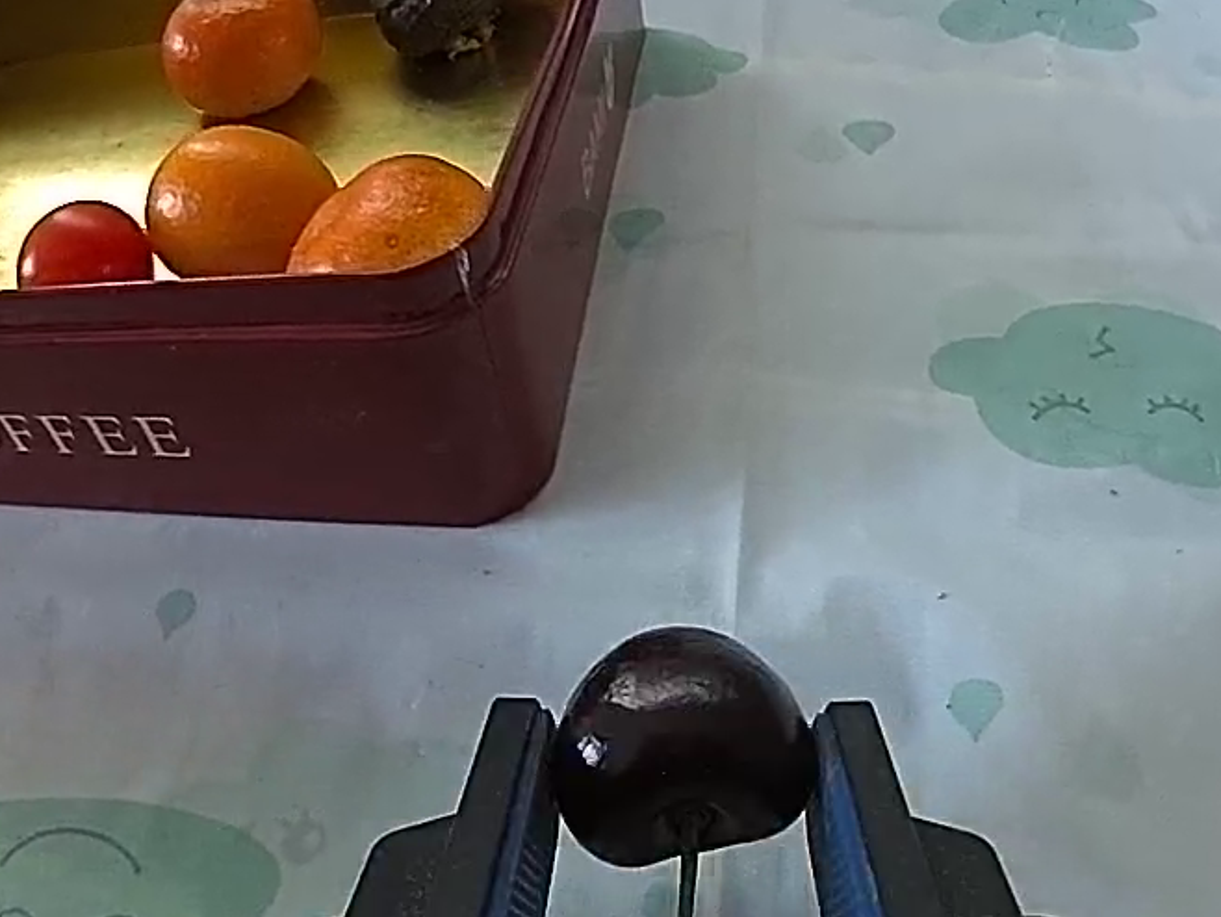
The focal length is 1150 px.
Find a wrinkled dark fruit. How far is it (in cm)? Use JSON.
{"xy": [680, 745], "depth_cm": 10.9}
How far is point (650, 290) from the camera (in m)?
0.217
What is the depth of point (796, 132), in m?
0.250
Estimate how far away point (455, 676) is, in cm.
16.3
